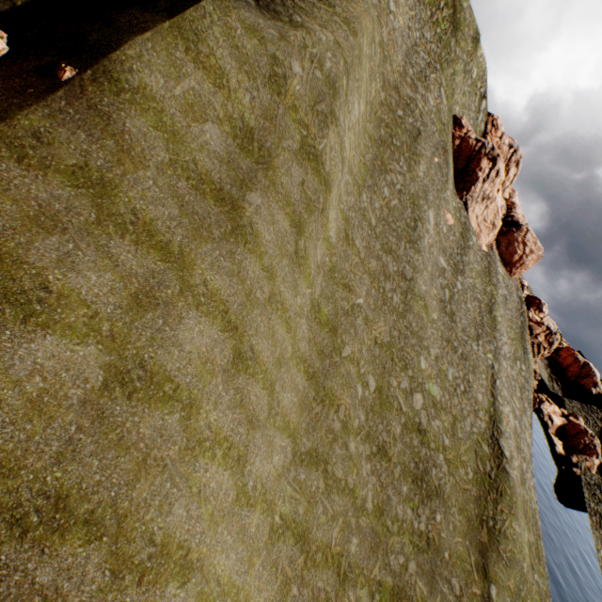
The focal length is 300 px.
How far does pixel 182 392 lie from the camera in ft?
30.8

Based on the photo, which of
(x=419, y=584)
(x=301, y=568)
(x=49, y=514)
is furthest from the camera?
(x=419, y=584)

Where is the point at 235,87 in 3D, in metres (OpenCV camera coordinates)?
(-2.71, -8.83, 12.48)

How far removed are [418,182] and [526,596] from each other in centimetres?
3694

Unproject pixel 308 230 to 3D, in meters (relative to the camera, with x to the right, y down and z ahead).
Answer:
(0.42, -3.70, 15.91)

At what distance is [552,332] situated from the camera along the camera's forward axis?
51062 mm

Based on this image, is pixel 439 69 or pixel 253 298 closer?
pixel 253 298

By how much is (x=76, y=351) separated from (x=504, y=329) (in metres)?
43.8

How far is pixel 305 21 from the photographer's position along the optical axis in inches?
643

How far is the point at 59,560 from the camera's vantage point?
6.87m

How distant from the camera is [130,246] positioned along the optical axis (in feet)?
29.6

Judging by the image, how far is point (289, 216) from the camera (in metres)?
14.6

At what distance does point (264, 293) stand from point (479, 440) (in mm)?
26708

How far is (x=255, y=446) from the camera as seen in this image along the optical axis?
11.9 meters

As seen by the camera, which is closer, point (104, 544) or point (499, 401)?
point (104, 544)

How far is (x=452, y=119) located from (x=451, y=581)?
49.3 meters

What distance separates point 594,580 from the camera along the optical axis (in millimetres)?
34875

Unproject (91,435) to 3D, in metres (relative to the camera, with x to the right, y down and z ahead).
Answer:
(-5.33, 3.42, 7.67)

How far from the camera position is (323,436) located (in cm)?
1666

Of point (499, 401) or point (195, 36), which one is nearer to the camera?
point (195, 36)

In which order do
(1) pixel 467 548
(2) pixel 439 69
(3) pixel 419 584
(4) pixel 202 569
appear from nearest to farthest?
1. (4) pixel 202 569
2. (3) pixel 419 584
3. (1) pixel 467 548
4. (2) pixel 439 69

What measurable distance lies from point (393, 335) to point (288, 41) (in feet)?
63.4

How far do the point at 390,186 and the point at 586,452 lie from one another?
170ft
